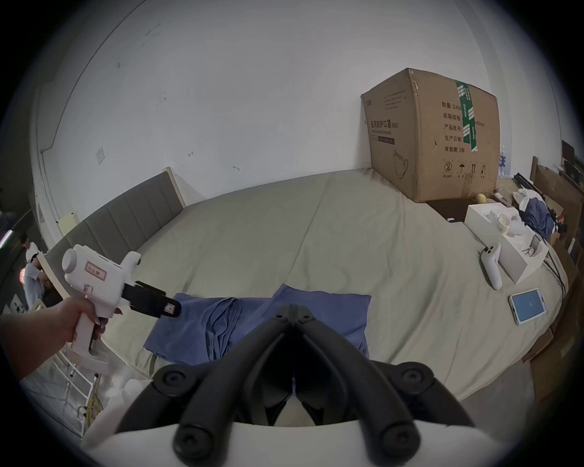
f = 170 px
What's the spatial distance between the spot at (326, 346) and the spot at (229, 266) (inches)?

17.5 in

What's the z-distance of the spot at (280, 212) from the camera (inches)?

27.0 in

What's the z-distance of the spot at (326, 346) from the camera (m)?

0.063 m

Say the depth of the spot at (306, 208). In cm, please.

66.9 cm

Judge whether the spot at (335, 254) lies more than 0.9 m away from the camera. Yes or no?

no

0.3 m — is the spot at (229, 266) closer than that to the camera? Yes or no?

no

